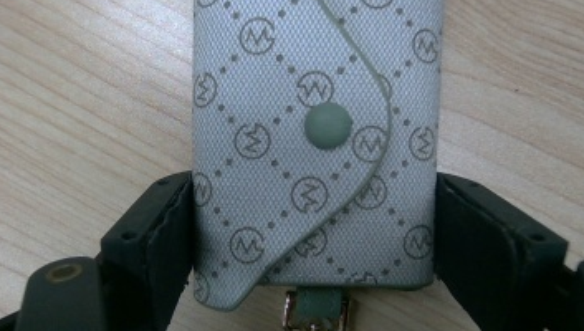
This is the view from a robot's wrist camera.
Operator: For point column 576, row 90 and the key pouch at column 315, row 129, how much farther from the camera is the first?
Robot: Approx. 2.7 centimeters.
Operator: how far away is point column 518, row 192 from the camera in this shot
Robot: Approx. 10.9 centimeters.
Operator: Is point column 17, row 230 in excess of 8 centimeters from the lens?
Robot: Yes.
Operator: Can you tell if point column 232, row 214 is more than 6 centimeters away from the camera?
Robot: Yes.
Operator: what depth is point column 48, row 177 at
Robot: Approx. 10.8 centimeters.
